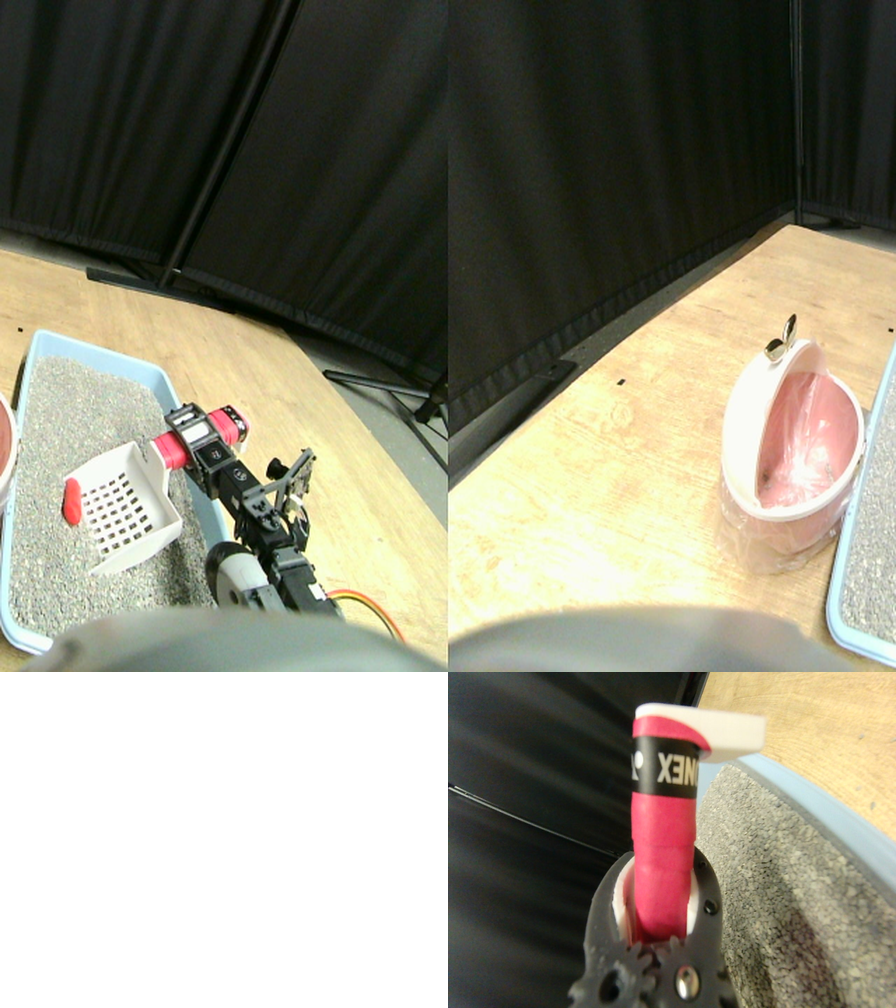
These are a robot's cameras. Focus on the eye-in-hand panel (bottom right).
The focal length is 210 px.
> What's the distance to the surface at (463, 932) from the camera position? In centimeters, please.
49.2 cm
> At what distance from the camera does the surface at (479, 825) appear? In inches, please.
21.0 in
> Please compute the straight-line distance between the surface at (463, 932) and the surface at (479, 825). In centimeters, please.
26.1 cm
